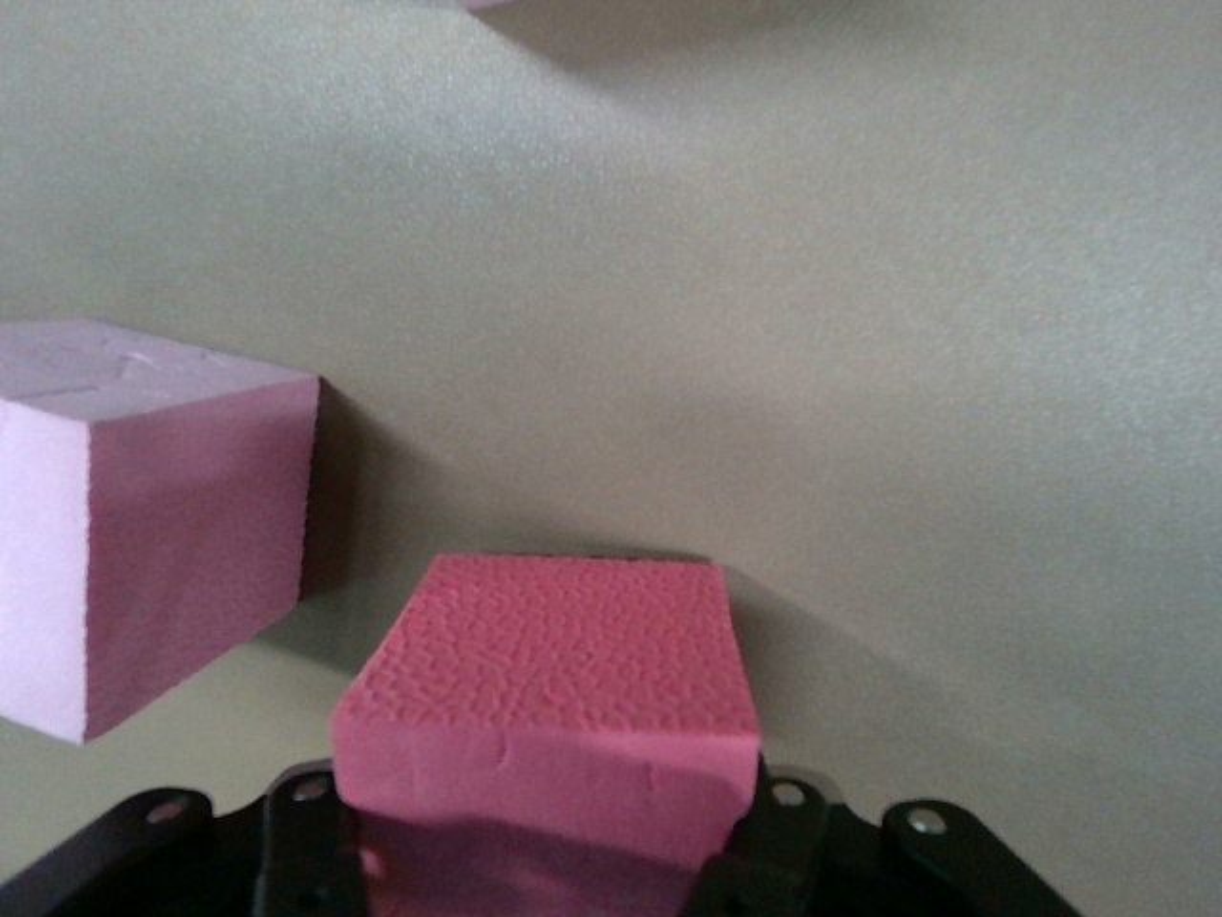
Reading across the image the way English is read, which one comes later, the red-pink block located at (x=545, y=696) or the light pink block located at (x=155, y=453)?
The red-pink block.
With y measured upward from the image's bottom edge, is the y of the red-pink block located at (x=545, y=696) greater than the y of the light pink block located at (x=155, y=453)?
No.
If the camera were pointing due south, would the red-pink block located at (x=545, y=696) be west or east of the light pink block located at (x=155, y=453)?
West.
